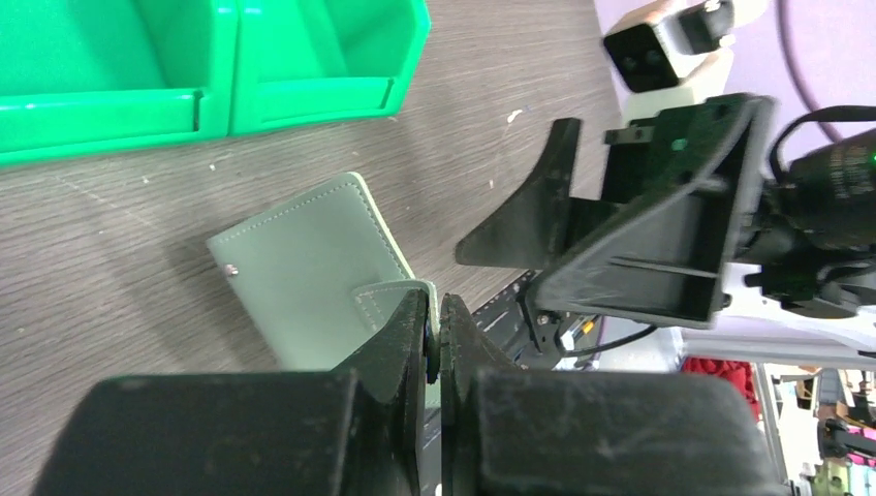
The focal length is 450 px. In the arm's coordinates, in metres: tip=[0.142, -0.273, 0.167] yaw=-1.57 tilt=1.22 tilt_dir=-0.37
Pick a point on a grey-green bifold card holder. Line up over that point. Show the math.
Grey-green bifold card holder: pixel (311, 262)
Going straight down, the gripper lands at: (362, 309)
Error right in the image ≈ -0.015 m
Error up in the image ≈ 0.018 m
Image right, in the arm's axes = (cos(yaw), sin(yaw)) = (cos(-1.57), sin(-1.57)) = (0.001, -1.000)
Image up, in the arm's axes = (-sin(yaw), cos(yaw)) = (1.000, 0.001)
Move = error right × image right + error up × image up = -0.015 × (0.001, -1.000) + 0.018 × (1.000, 0.001) = (0.018, 0.015) m
New position = tip + move = (0.142, -0.273) + (0.018, 0.015) = (0.160, -0.258) m
Distance to move = √(0.018² + 0.015²) = 0.023 m
Lined up before the move (within 0.02 m)? 0.023 ≥ 0.02, so no
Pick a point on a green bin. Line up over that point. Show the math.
Green bin: pixel (330, 52)
Going straight down, the gripper lands at: (362, 309)
Error right in the image ≈ 0.039 m (as if seen from straight overhead; perspective puts the point's pixel left of the landing spot)
Error up in the image ≈ 0.183 m
Image right, in the arm's axes = (cos(yaw), sin(yaw)) = (cos(-1.57), sin(-1.57)) = (0.001, -1.000)
Image up, in the arm's axes = (-sin(yaw), cos(yaw)) = (1.000, 0.001)
Move = error right × image right + error up × image up = 0.039 × (0.001, -1.000) + 0.183 × (1.000, 0.001) = (0.183, -0.039) m
New position = tip + move = (0.142, -0.273) + (0.183, -0.039) = (0.325, -0.312) m
Distance to move = √(0.183² + (-0.039)²) = 0.187 m
Lined up before the move (within 0.02 m)? 0.187 ≥ 0.02, so no
